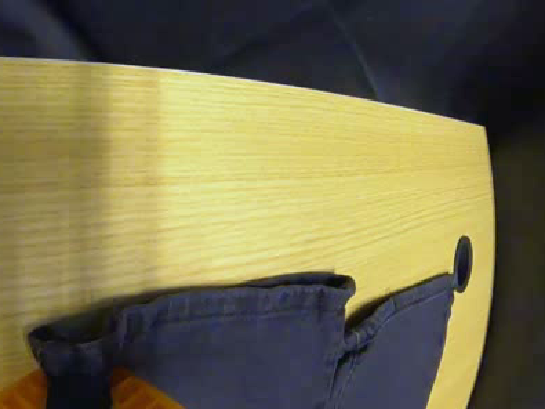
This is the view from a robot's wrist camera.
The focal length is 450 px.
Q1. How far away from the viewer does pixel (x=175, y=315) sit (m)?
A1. 0.147 m

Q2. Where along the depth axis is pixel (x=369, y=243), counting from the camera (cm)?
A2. 24.3 cm

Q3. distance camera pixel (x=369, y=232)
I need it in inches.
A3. 9.6 in

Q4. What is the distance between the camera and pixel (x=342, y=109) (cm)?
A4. 22.8 cm

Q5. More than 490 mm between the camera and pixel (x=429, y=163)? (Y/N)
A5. N

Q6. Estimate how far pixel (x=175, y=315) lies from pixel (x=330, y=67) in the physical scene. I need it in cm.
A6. 54.8 cm

